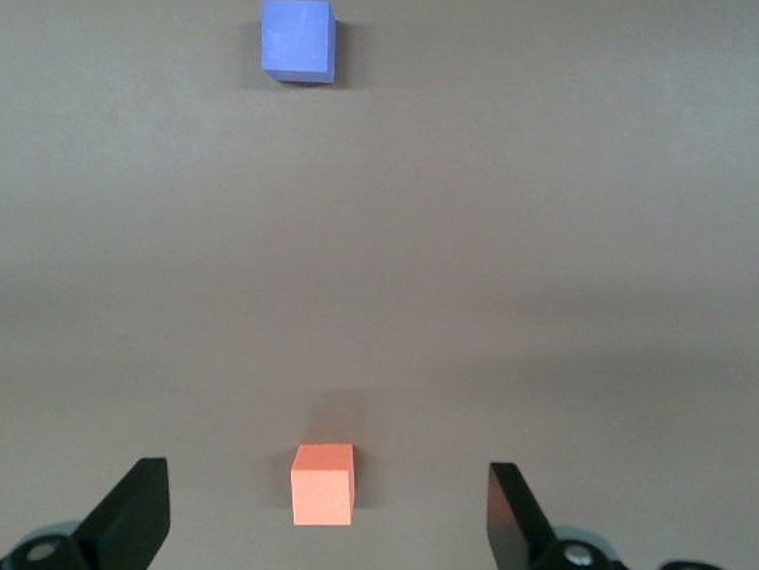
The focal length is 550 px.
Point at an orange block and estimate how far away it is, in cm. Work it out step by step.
Location: (325, 484)
Edges: (322, 444), (322, 525)
Apparent size = 525 - 444 = 81 px
Actual size ≈ 8.4 cm
Depth = focal length · actual size / apparent size = 550 · 8.4 / 81 = 57.0 cm
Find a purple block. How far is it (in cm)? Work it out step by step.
Location: (297, 40)
Edges: (260, 41), (335, 41)
Apparent size = 335 - 260 = 75 px
Actual size ≈ 6.6 cm
Depth = focal length · actual size / apparent size = 550 · 6.6 / 75 = 48.4 cm
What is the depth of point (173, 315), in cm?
59.3
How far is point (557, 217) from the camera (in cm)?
55.8
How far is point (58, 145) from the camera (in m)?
0.562
